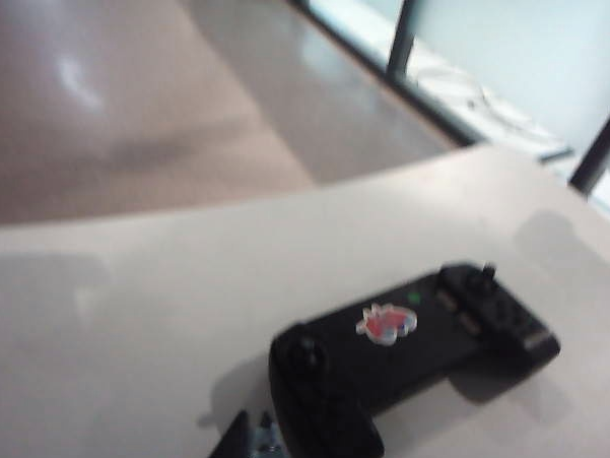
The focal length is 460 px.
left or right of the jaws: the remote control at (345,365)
Right
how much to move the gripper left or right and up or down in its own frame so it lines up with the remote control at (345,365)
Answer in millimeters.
42 mm to the right, 151 mm down
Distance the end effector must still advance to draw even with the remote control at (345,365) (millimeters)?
178 mm
